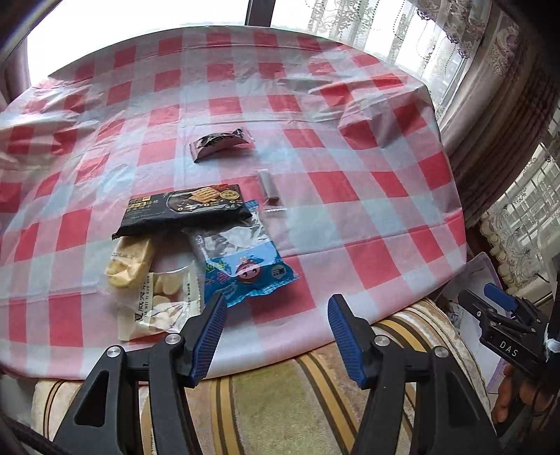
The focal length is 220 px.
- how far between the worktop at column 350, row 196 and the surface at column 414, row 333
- Roughly 18.2 centimeters
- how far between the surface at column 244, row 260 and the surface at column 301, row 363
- Roughly 9.1 centimeters
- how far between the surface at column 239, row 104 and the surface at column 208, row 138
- Roughly 14.3 centimeters
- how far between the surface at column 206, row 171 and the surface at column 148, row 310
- Roughly 17.3 centimeters
